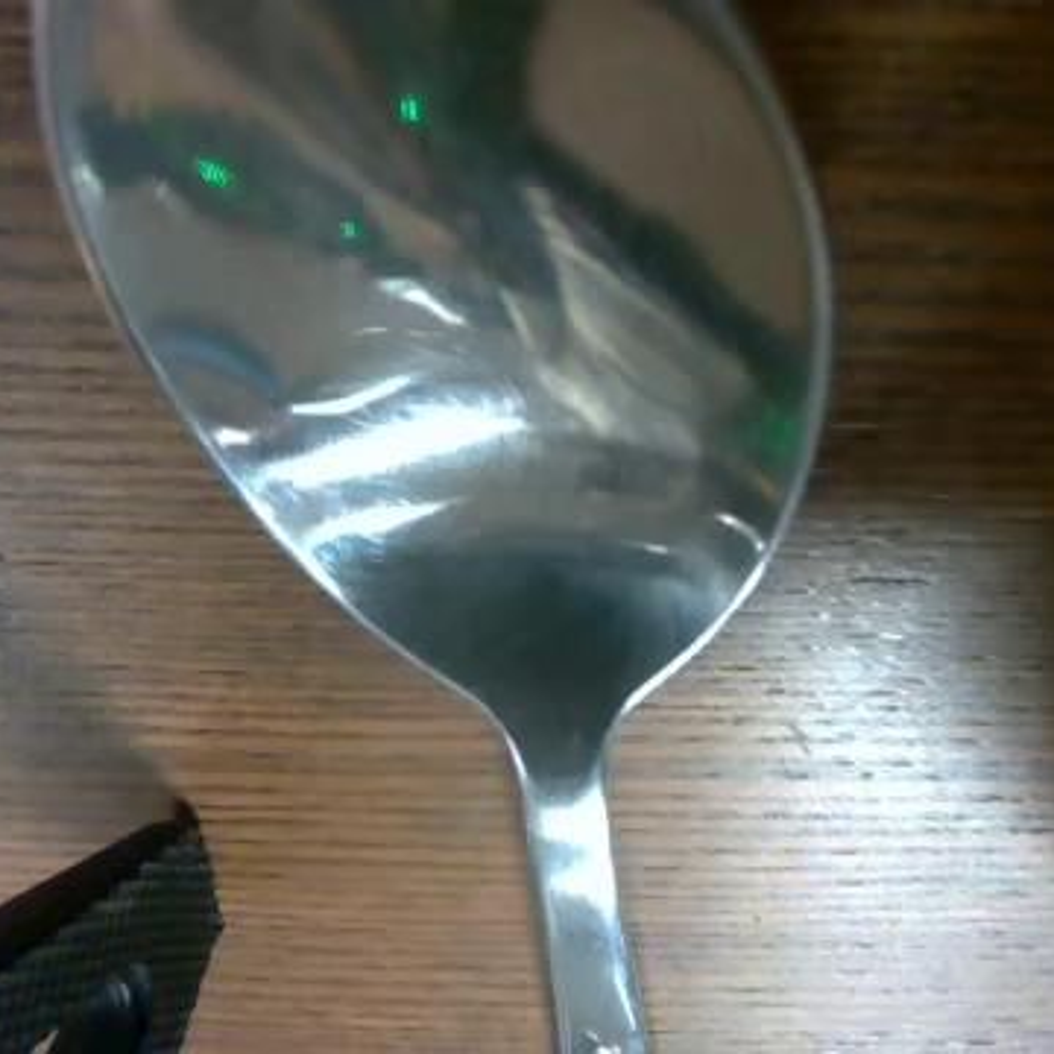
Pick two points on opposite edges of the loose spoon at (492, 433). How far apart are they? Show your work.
True size: about 4.7 cm
Edge pixels: (293, 554), (825, 234)
Size in the image = sqrt((825 - 293)^2 + (554 - 234)^2) = 621 px
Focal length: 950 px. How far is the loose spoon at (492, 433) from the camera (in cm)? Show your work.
Distance = focal length * true size / size in the image = 950 * 4.7 / 621 = 7.2 cm
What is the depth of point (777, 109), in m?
0.061
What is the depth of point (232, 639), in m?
0.083
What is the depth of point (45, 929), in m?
0.071
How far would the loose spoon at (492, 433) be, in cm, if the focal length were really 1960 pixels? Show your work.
Distance = focal length * true size / size in the image = 1960 * 4.7 / 621 = 14.8 cm
